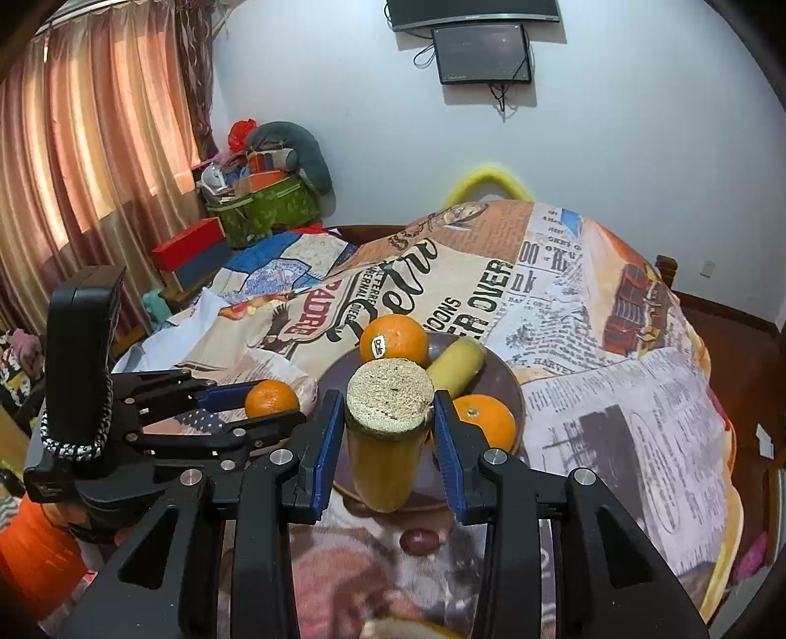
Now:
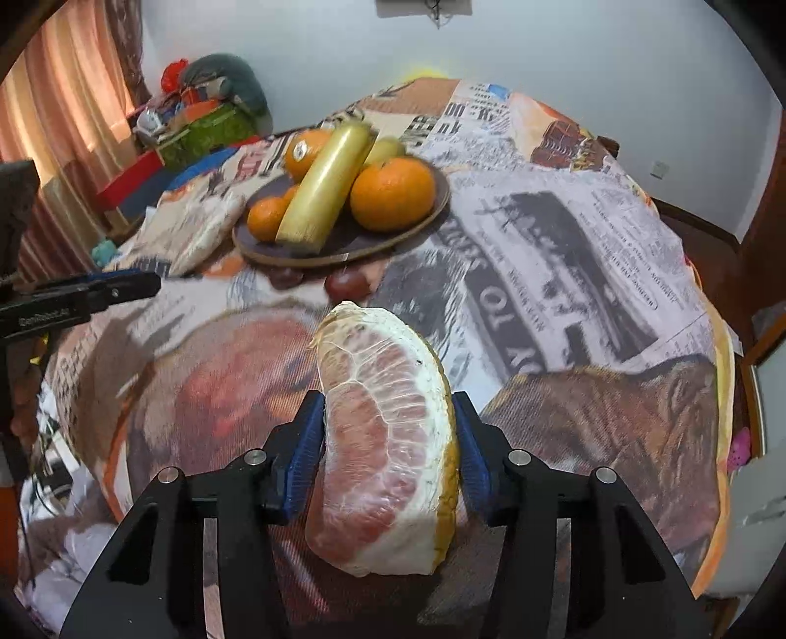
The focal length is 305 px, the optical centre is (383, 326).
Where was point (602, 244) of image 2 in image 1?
[650, 463]
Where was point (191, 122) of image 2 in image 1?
[255, 191]
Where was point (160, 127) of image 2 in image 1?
[224, 187]
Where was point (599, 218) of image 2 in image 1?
[654, 429]
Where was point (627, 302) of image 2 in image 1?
[652, 529]
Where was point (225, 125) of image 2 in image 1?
[288, 198]
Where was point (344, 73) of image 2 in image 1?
[410, 163]
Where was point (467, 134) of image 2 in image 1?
[542, 295]
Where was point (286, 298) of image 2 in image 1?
[361, 528]
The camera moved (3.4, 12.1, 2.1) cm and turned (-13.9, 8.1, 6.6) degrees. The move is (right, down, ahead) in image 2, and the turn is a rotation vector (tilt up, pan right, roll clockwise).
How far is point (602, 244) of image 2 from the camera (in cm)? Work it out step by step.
Same point in image 1: (650, 463)
Lens distortion: too large to triangulate
Estimated depth ≈ 20.6 cm
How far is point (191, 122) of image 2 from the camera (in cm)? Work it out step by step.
Same point in image 1: (255, 191)
Lens distortion: too large to triangulate
Estimated depth ≈ 100.0 cm
